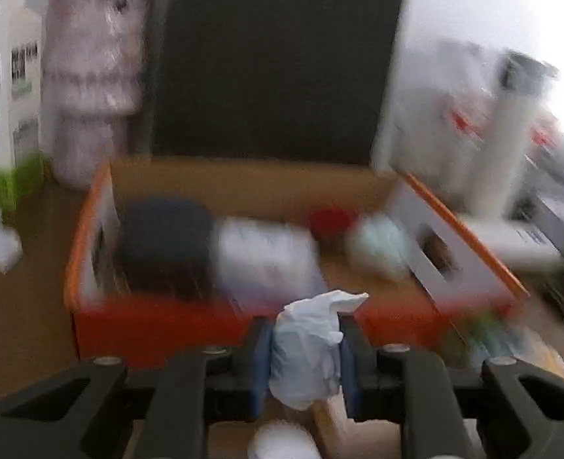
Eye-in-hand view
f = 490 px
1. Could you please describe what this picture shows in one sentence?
A blurry close-up view shows black gripper fingers with a crumpled white piece of material between them, in front of an open box holding several items.
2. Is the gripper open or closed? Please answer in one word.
Closed
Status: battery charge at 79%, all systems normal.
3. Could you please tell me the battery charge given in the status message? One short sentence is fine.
The battery charge is 79%.
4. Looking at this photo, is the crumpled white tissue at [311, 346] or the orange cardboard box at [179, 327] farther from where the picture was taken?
The orange cardboard box, by depth.
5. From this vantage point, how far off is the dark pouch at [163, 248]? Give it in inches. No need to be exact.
Around 15 inches.
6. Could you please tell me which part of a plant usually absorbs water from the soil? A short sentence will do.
The roots usually absorb water from the soil.
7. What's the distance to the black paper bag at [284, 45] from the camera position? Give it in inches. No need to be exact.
19 inches from the camera.
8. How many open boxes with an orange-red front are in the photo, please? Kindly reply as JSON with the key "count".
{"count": 1}
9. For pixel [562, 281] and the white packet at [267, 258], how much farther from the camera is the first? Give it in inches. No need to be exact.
Pixel [562, 281] sits 3 inches further back.
